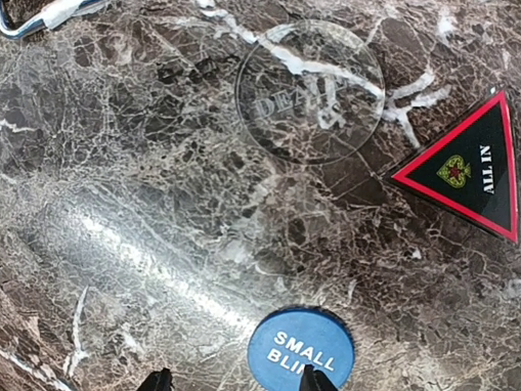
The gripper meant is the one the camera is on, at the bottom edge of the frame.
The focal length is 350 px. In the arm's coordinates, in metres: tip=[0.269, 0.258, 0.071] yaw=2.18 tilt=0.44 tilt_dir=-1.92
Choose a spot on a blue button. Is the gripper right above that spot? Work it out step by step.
Blue button: at (293, 339)
Spot straight below the gripper: (271, 316)
Gap right in the image ≈ 0.010 m
Gap up in the image ≈ -0.010 m
Image right, in the arm's axes = (cos(yaw), sin(yaw)) = (cos(2.18), sin(2.18)) = (-0.572, 0.820)
Image up, in the arm's axes = (-sin(yaw), cos(yaw)) = (-0.820, -0.572)
Move = gap right * image right + gap up * image up = 0.010 * (-0.572, 0.820) + (-0.010) * (-0.820, -0.572) = (0.002, 0.014) m
Goal = tip + move = (0.269, 0.258) + (0.002, 0.014) = (0.271, 0.272) m
Length of the move = sqrt(0.002^2 + 0.014^2) = 0.014 m
Lined up (within 0.02 m)? 0.014 < 0.02, so yes
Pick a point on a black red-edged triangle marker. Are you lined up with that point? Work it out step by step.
Black red-edged triangle marker: at (464, 172)
Spot straight below the gripper: (271, 316)
Gap right in the image ≈ 0.078 m
Gap up in the image ≈ 0.064 m
Image right, in the arm's axes = (cos(yaw), sin(yaw)) = (cos(2.18), sin(2.18)) = (-0.572, 0.820)
Image up, in the arm's axes = (-sin(yaw), cos(yaw)) = (-0.820, -0.572)
Move = gap right * image right + gap up * image up = 0.078 * (-0.572, 0.820) + 0.064 * (-0.820, -0.572) = (-0.097, 0.027) m
Goal = tip + move = (0.269, 0.258) + (-0.097, 0.027) = (0.172, 0.285) m
Length of the move = sqrt((-0.097)^2 + 0.027^2) = 0.101 m
Lined up (within 0.02 m)? 0.101 >= 0.02, so no
